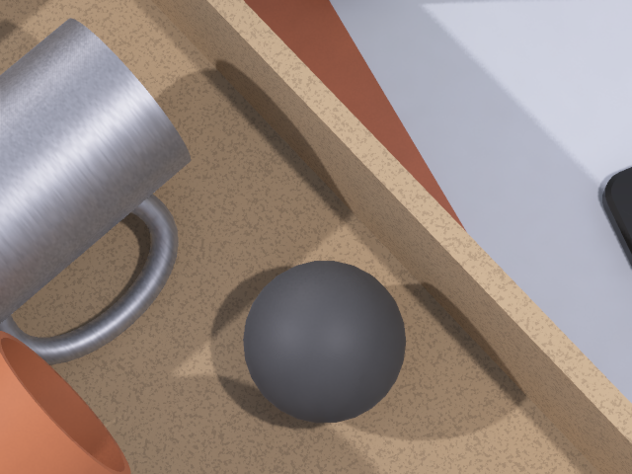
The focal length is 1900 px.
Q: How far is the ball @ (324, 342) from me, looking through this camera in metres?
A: Maybe 0.637 m.
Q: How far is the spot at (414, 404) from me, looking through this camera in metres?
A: Maybe 0.688 m.
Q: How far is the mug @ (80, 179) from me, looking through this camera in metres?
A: Maybe 0.637 m.
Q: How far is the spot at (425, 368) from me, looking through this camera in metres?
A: Maybe 0.691 m.
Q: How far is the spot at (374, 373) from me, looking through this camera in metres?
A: Maybe 0.645 m.
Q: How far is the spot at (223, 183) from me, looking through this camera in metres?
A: Maybe 0.711 m.
